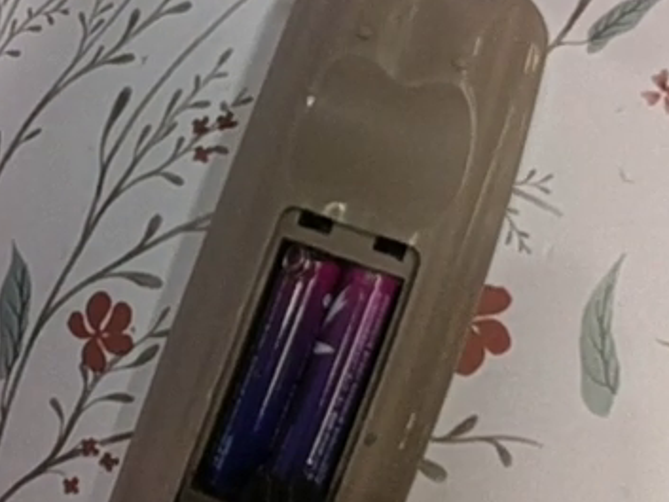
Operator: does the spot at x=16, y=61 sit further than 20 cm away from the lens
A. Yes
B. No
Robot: B. No
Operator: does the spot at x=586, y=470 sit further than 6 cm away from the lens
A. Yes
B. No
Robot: A. Yes
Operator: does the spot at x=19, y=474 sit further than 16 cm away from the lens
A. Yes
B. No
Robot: B. No
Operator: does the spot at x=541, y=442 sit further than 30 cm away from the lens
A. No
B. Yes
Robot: A. No
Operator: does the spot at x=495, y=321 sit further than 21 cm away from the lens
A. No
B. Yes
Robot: A. No
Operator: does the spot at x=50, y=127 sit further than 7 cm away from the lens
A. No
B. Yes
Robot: B. Yes
